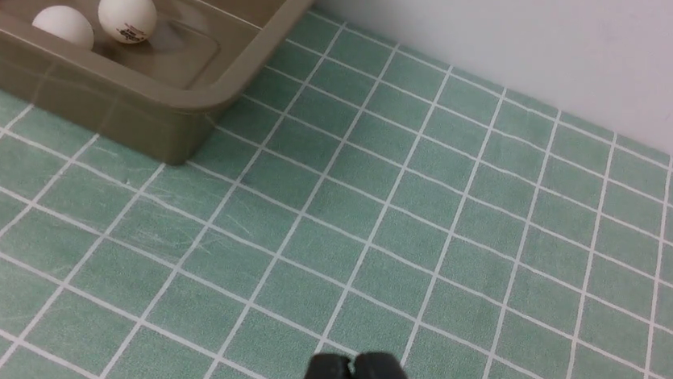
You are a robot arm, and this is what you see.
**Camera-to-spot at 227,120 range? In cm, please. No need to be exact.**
~52 cm

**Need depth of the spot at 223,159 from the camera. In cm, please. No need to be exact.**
~49 cm

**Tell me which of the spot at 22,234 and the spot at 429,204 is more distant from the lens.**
the spot at 429,204

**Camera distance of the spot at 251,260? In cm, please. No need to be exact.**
~45 cm

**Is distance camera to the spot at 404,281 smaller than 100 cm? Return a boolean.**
true

